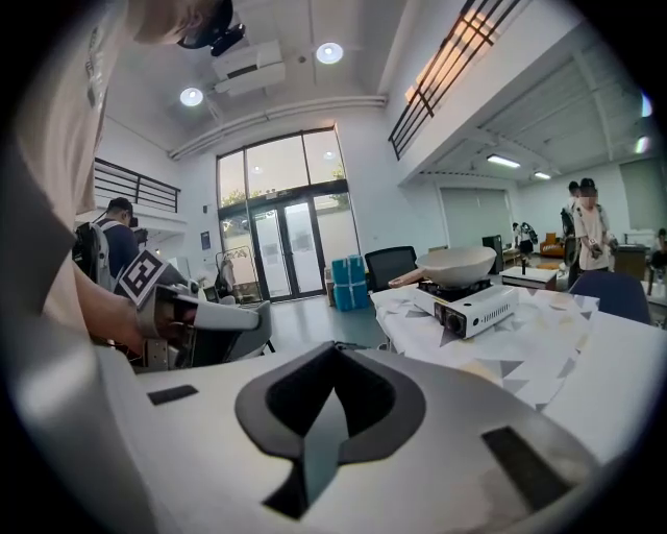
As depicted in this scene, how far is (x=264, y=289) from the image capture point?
3.925m

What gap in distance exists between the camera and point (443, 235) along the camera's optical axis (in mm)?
3648

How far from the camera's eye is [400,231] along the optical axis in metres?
3.643

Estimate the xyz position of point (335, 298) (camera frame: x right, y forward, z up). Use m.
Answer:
(0.000, 2.684, -0.609)

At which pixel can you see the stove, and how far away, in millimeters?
(473, 308), 339 millimeters

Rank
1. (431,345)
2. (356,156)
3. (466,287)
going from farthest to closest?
(356,156) > (466,287) > (431,345)

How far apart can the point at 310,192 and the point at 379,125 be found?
2725 millimetres

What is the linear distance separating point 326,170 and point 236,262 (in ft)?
11.202

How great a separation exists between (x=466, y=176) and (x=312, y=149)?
455.4 centimetres

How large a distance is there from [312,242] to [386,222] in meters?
1.887

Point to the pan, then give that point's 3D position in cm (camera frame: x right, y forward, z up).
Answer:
[459, 267], at (37.2, 40.0, -1.1)

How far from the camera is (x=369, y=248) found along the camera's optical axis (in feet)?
12.105

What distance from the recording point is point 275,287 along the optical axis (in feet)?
13.030

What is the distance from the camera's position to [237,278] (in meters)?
3.830

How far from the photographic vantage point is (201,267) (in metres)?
3.582

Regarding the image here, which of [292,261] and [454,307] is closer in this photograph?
[454,307]

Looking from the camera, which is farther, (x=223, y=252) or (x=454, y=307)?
(x=223, y=252)

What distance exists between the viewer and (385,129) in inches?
133.75

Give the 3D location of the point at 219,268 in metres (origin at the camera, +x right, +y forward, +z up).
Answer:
(-3.057, 3.609, -0.127)
